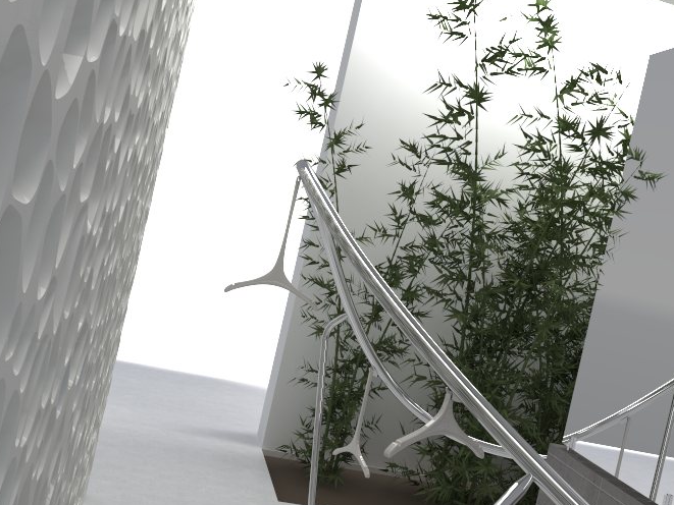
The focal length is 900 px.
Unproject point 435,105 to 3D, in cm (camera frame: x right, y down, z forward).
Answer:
(80, -119, 728)

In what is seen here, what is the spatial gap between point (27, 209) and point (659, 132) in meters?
3.62

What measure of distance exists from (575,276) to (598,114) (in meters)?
1.38

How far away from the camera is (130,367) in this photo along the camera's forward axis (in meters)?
9.38

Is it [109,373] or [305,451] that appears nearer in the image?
[109,373]

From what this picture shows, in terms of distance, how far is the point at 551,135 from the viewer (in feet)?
24.5

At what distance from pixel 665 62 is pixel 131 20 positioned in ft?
10.3

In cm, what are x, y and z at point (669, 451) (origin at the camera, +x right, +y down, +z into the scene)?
(132, 79, 352)

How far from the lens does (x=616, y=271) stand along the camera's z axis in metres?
4.26

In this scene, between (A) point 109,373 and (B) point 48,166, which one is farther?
(A) point 109,373

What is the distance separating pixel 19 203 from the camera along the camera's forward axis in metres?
1.02

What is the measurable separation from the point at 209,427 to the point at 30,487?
5764 millimetres

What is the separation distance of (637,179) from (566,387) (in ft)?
9.26

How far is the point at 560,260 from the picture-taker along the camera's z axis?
6820 mm

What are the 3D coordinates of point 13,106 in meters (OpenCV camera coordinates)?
(-0.32, -0.15, 0.92)

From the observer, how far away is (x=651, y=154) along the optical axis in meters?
4.17

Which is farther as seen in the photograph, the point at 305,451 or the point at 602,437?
the point at 305,451

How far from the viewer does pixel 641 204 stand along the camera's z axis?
416cm

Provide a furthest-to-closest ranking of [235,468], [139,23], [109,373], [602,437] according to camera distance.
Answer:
[235,468], [109,373], [602,437], [139,23]

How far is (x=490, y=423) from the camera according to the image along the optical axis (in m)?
2.52

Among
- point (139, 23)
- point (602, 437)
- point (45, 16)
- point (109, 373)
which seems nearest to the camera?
point (45, 16)

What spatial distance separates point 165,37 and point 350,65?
163 inches

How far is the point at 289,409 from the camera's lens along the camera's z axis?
23.7ft
